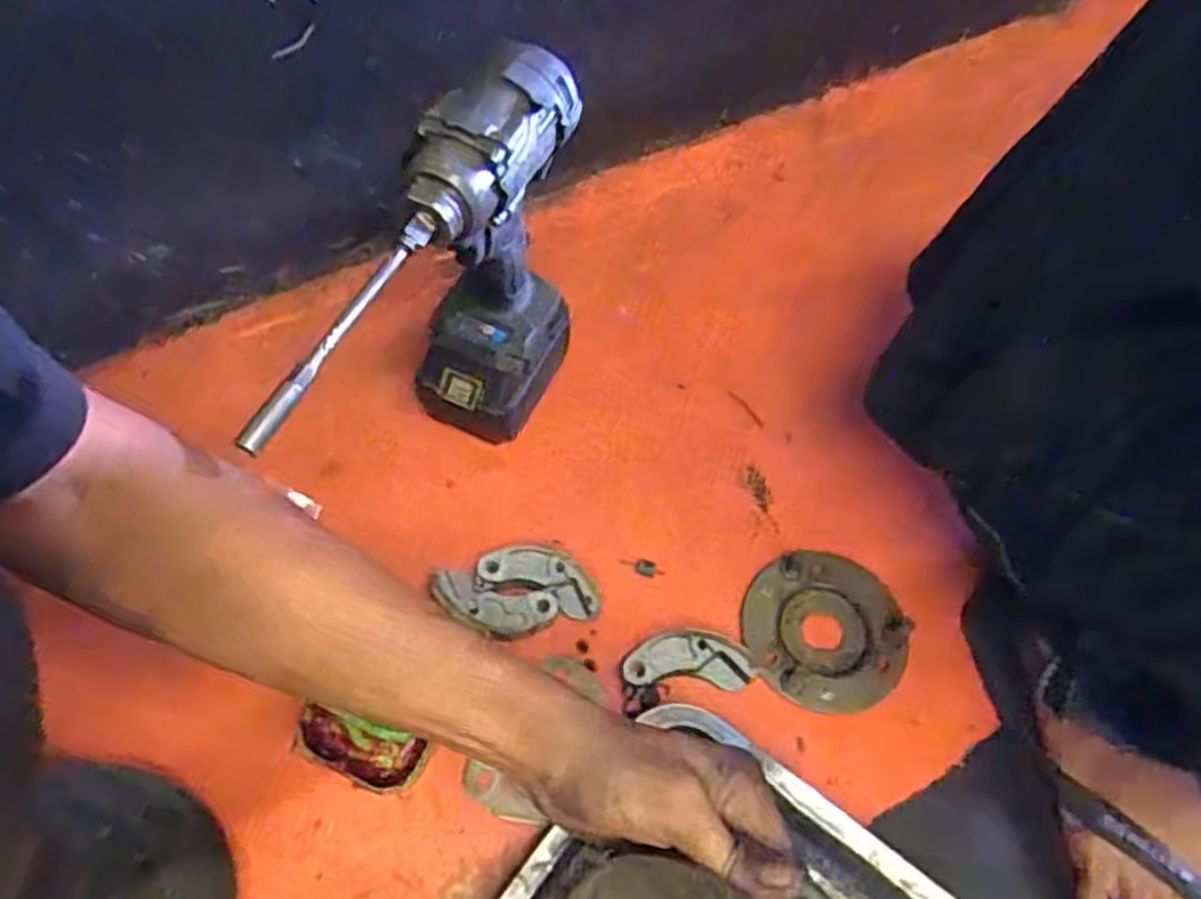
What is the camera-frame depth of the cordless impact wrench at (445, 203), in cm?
50.8
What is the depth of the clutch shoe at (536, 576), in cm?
55.9
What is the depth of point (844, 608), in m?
0.543
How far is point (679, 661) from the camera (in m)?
0.524
